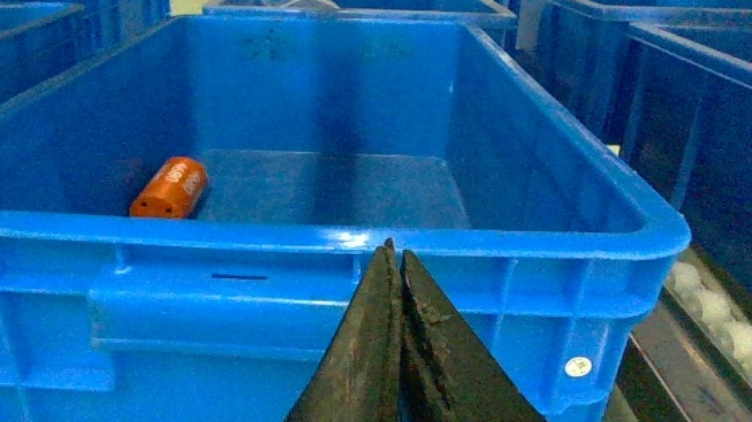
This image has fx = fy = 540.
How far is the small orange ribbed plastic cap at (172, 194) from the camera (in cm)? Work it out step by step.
Real span ≈ 4.8 cm
Endpoints: (151, 178), (193, 211)
Apparent span = √((193 - 151)² + (211 - 178)²) = 53 px
Distance from the camera = focal length · real span / apparent span = 540 · 4.8 / 53 = 48.9 cm
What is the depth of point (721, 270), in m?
0.466
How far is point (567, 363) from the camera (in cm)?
20.7
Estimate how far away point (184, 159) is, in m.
0.511
